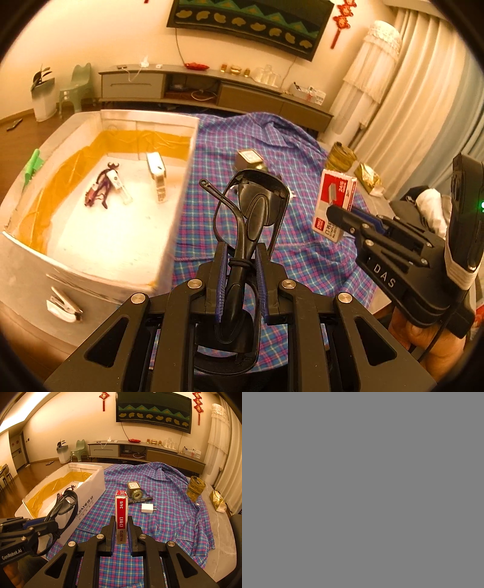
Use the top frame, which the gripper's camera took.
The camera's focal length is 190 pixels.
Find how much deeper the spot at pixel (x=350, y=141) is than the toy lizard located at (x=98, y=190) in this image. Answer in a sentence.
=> Along the depth axis, the spot at pixel (x=350, y=141) lies beyond the toy lizard located at (x=98, y=190) by 1.521 m.
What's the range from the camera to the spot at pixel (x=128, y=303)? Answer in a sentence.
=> The spot at pixel (x=128, y=303) appears at a camera distance of 0.059 m.
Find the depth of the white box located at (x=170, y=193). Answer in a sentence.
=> Measured from the camera, the white box located at (x=170, y=193) is 0.332 m away.
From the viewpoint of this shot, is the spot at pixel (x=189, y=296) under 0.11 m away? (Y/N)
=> Y
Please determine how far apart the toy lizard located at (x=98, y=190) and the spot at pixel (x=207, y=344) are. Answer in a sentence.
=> The 3D distance between the toy lizard located at (x=98, y=190) and the spot at pixel (x=207, y=344) comes to 0.330 m.
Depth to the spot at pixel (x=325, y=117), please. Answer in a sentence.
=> From the viewpoint of this photo, the spot at pixel (x=325, y=117) is 1.611 m away.
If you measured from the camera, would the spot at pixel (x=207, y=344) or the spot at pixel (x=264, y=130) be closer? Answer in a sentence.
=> In the comparison between the spot at pixel (x=207, y=344) and the spot at pixel (x=264, y=130), the closer to the camera is the spot at pixel (x=207, y=344).
